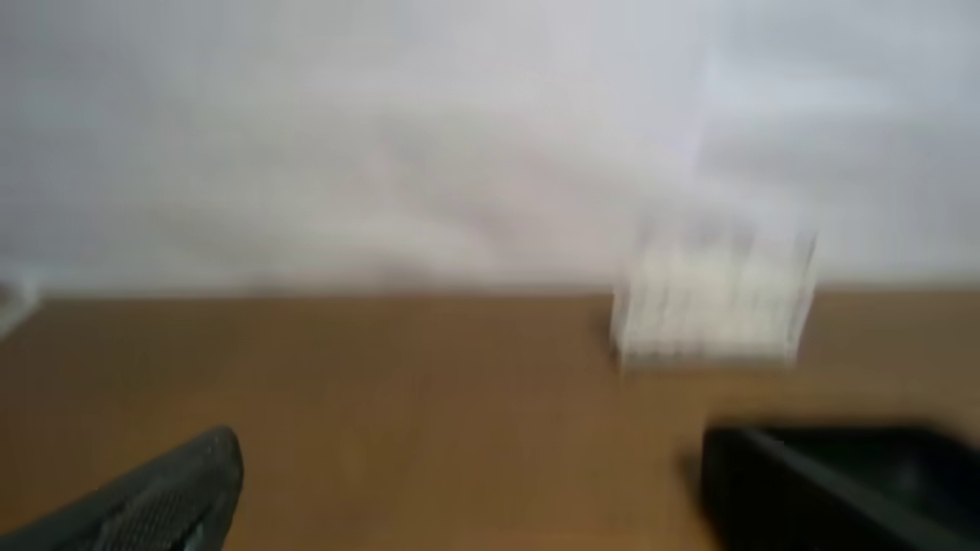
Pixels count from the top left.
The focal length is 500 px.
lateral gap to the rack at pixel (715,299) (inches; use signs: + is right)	8.0
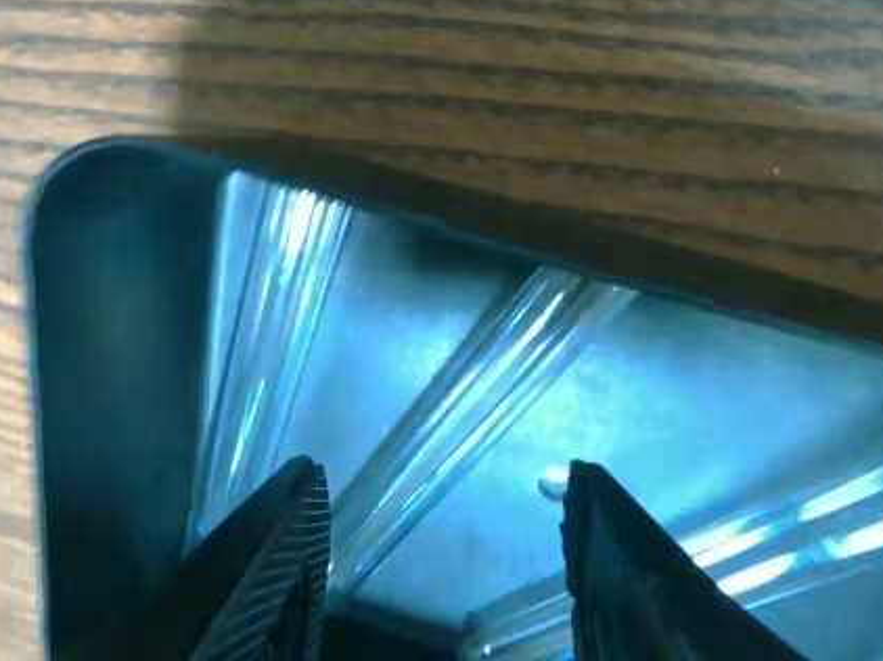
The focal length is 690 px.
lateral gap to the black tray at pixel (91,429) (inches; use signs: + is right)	-2.7
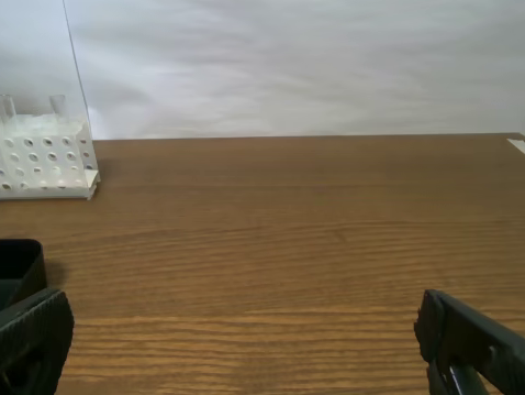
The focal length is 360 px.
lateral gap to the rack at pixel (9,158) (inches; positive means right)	-11.4
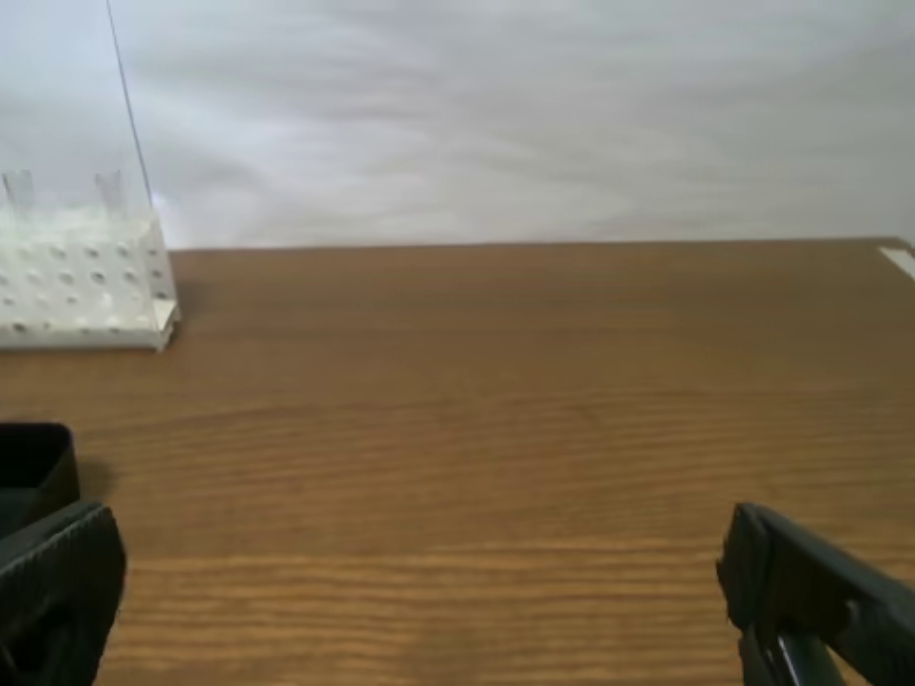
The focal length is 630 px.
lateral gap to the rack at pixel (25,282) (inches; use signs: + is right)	-11.1
